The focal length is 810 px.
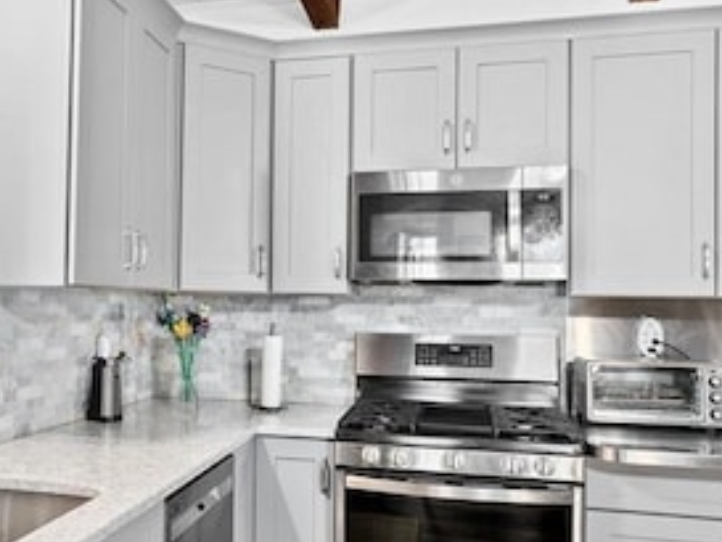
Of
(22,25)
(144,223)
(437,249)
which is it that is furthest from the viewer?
(437,249)

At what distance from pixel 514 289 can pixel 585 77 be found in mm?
812

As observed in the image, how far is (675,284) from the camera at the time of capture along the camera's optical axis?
9.90 feet

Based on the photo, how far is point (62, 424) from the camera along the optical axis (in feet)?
8.35

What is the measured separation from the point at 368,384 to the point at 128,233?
1.29 metres

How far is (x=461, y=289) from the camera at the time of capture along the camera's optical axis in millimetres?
3320

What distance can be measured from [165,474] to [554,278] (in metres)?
1.67

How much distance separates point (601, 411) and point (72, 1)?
7.16 feet

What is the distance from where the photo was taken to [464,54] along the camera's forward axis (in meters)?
3.12

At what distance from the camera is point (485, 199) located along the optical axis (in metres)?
3.06

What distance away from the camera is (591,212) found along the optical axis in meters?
3.06

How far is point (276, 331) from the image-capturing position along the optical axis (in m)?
3.43

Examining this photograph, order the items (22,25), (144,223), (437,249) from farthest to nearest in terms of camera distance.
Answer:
(437,249), (144,223), (22,25)

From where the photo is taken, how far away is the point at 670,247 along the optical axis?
3.03 m

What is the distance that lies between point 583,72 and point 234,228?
137 centimetres

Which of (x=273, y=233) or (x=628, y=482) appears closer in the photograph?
(x=628, y=482)

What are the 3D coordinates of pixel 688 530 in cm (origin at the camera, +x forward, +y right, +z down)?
(263, 96, 78)

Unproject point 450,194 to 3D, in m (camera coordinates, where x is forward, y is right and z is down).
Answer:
(3.07, 0.31, -0.28)

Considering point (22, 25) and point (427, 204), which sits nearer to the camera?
point (22, 25)

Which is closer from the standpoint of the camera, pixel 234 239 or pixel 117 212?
pixel 117 212

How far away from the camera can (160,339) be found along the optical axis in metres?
3.42

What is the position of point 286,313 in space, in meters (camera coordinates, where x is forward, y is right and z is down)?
(3.43, -0.33, 0.18)

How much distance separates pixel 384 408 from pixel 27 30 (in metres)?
1.78
